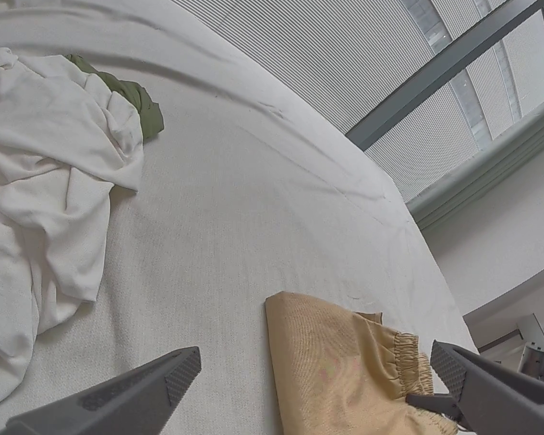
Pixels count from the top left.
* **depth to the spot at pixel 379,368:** 26.0cm
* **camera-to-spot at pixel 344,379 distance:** 22.0cm
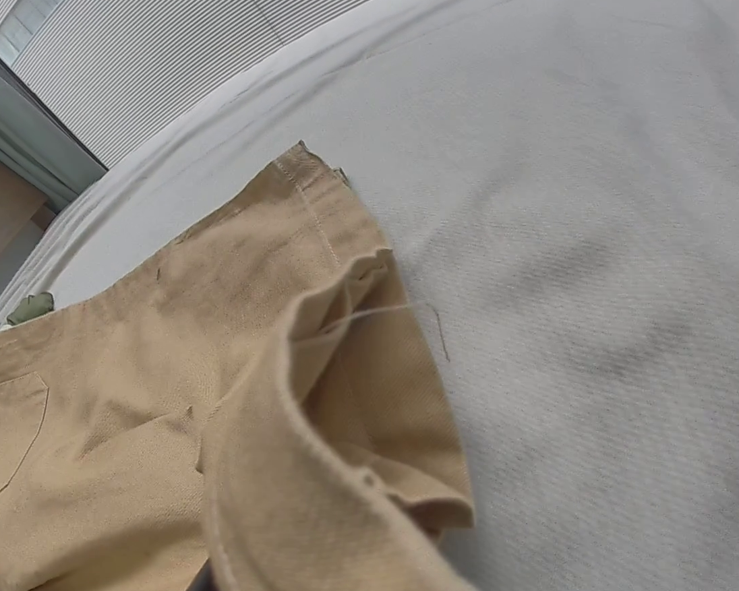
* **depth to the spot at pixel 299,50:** 61.8cm
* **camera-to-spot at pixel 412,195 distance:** 16.7cm
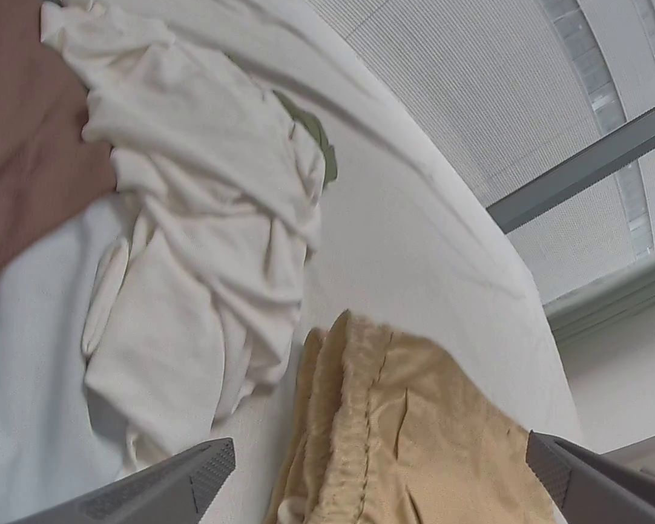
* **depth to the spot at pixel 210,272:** 14.1cm
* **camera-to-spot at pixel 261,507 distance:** 13.6cm
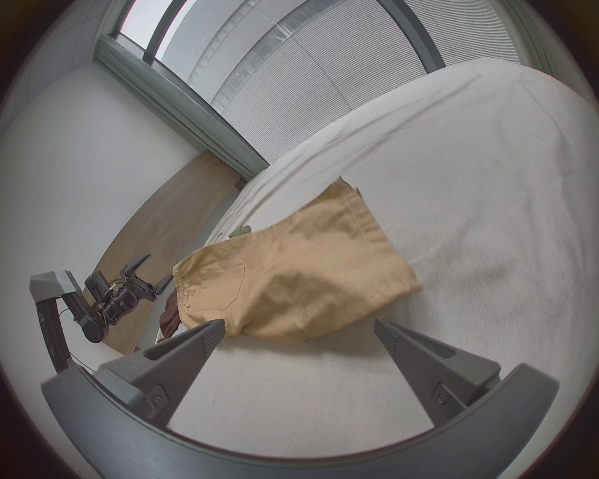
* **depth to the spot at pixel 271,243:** 32.4cm
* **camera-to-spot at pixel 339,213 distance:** 23.3cm
